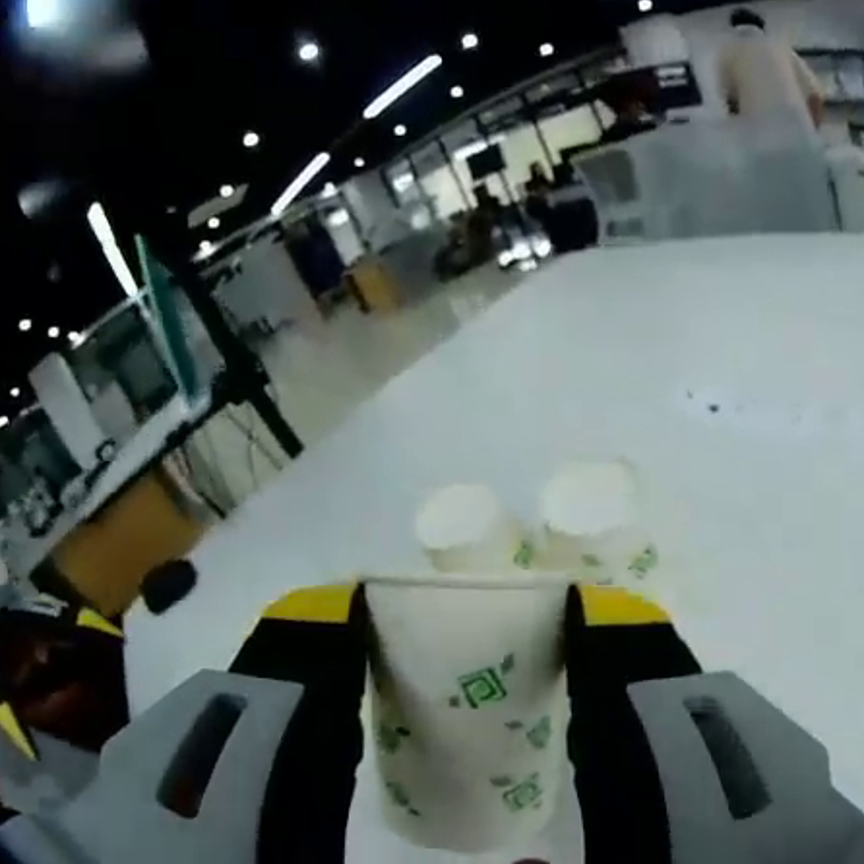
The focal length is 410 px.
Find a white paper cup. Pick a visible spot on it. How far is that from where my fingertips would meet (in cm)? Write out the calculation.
Where the fingertips would meet: at (497, 573), depth ≈ 12.8 cm
White paper cup: at (469, 533), depth ≈ 20.1 cm
Forward = object depth - fingertip depth = 20.1 - 12.8 = 7.3 cm
Right of the fingertips ≈ -0.8 cm
Down from the fingertips ≈ 1.0 cm
Distance = √(forward² + right² + down²) = √(7.3² + (-0.8)² + 1.0²) = 7.4 cm
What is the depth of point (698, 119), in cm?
186.0
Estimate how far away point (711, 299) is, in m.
0.483
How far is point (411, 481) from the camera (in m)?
0.410
